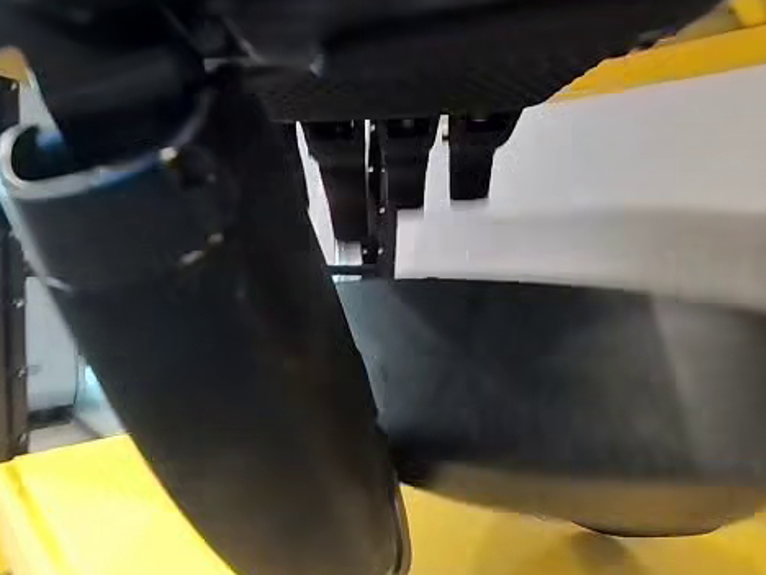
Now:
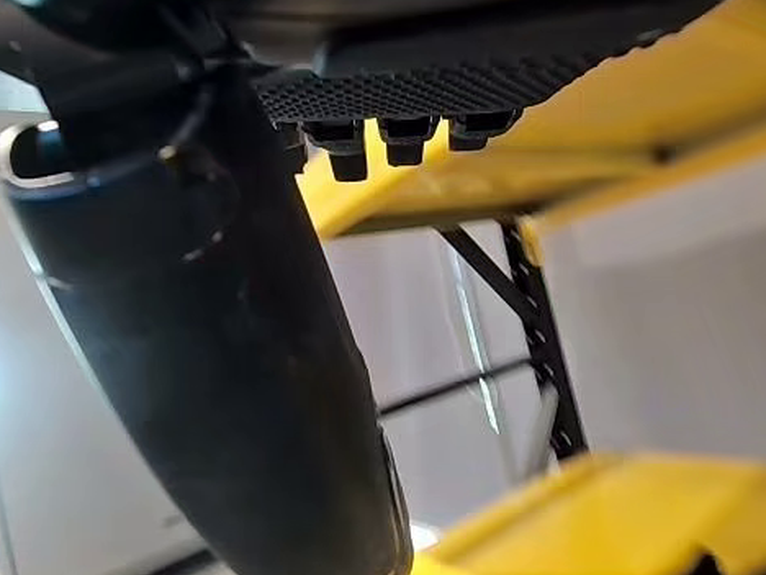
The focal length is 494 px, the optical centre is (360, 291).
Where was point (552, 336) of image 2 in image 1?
[389, 254]
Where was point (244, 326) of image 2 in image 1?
on the gripper
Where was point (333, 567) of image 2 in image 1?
on the gripper
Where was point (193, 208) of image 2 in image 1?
on the gripper
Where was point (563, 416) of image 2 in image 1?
hidden
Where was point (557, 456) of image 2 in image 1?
hidden
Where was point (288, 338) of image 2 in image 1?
on the gripper
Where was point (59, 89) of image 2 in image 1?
on the gripper
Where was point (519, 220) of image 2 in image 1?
hidden
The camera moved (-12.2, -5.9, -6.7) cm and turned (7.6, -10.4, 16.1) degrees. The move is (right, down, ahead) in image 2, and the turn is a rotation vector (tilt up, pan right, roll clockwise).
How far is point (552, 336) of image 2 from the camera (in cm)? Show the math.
In image 1: (389, 254)
Lens distortion: small
With the camera's turn undone = (389, 254) rotated by (-7.6, 10.4, -16.1) degrees = (477, 299)
Parallax in x = 477 − 552 = -75 px
Pixels from centre = 477 − 360 = 117 px
Depth = (focal length × move right − pixels from centre × move ahead) ÷ parallax = (494 × (-12.2) − 117 × (-6.7)) ÷ (-75) = (-6026.8 − (-783.9)) ÷ (-75) = -5242.9 ÷ (-75) = 69.9 cm
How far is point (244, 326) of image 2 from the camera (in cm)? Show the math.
In image 1: it moves with the camera, so can't triangulate
Depth ≈ 5.9 cm
